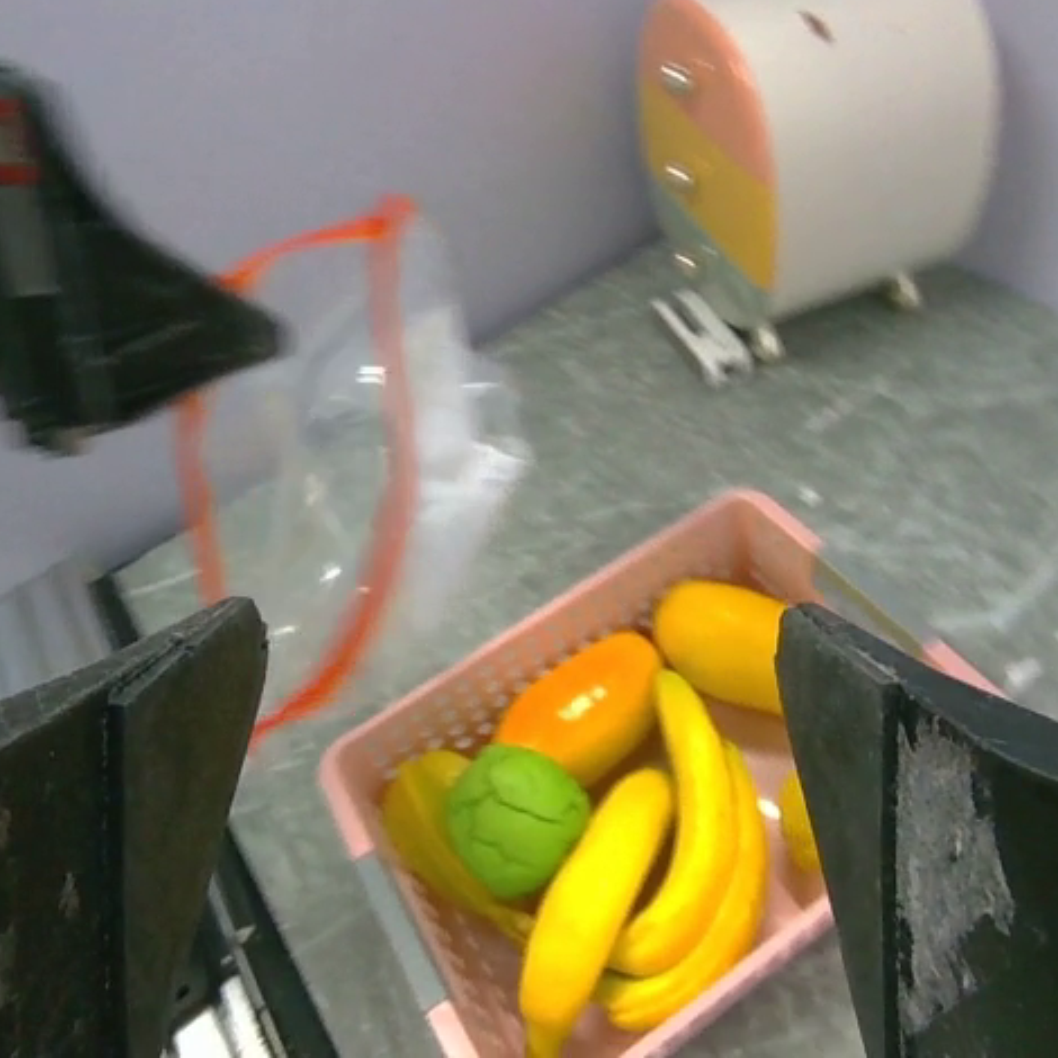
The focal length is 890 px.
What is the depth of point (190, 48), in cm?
56.3
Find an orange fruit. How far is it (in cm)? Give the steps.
Location: (588, 710)
Opposite edges: (550, 671), (631, 752)
Apparent span = √((631 − 550)² + (752 − 671)²) = 115 px
Real span ≈ 6.3 cm
Depth = focal length × real span ÷ apparent span = 890 × 6.3 ÷ 115 = 48.8 cm
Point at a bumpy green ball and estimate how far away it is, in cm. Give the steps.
Location: (518, 811)
Opposite edges: (470, 868), (558, 766)
Apparent span = √((558 − 470)² + (868 − 766)²) = 135 px
Real span ≈ 6.2 cm
Depth = focal length × real span ÷ apparent span = 890 × 6.2 ÷ 135 = 40.9 cm
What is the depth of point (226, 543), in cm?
70.3
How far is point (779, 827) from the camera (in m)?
0.467
